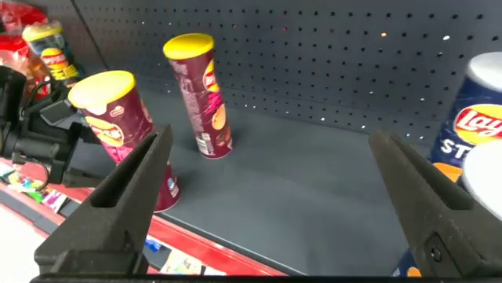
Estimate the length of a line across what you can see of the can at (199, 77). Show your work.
True size ≈ 20.9 cm
Edge pixels: (184, 34), (227, 153)
Apparent size = √((227 - 184)² + (153 - 34)²) = 127 px
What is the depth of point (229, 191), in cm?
40.8
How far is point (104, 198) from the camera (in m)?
0.079
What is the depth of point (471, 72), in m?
0.232
